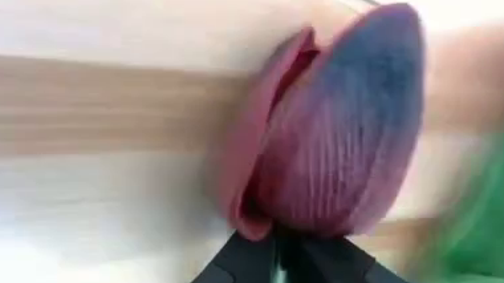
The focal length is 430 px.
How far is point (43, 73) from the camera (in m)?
0.071
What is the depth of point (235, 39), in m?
0.081
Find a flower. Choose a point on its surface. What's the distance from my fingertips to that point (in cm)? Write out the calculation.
Where the fingertips would meet: pixel (287, 231), depth ≈ 10.9 cm
Flower: pixel (320, 144), depth ≈ 8.5 cm
Forward = object depth - fingertip depth = 8.5 - 10.9 = -2.4 cm
Right of the fingertips ≈ 0.4 cm
Down from the fingertips ≈ -2.1 cm
Straight-line distance = √(forward² + right² + down²) = √((-2.4)² + 0.4² + (-2.1)²) = 3.2 cm
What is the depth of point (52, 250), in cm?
9.3
